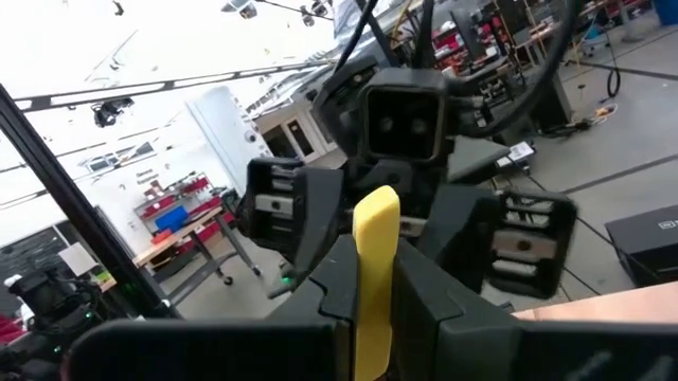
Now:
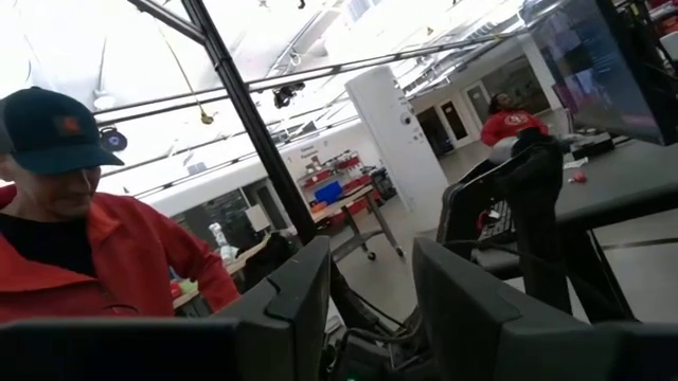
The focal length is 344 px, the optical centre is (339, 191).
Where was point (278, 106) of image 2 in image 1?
[100, 125]
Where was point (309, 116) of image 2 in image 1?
[143, 137]
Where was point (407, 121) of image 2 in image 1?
[252, 139]
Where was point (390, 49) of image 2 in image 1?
[227, 68]
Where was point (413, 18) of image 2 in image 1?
[250, 38]
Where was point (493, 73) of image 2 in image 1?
hidden
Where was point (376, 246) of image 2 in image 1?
[232, 269]
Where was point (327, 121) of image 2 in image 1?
[166, 141]
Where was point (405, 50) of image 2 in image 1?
[243, 69]
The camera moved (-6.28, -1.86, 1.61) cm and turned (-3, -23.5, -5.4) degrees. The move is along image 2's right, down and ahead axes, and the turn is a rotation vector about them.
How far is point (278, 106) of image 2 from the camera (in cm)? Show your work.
In image 1: (100, 125)
Lens distortion: small
Corrected for the turn = (100, 125) rotated by (3, 23.5, 5.4) degrees = (275, 105)
Shift in x = 275 − 278 = -3 px, too small to triangulate
Estimated depth ≈ 498.6 cm
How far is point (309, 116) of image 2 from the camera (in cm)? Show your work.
In image 1: (143, 137)
Lens distortion: small
Corrected for the turn = (143, 137) rotated by (3, 23.5, 5.4) degrees = (306, 116)
Shift in x = 306 − 309 = -3 px, too small to triangulate
Estimated depth ≈ 515.5 cm
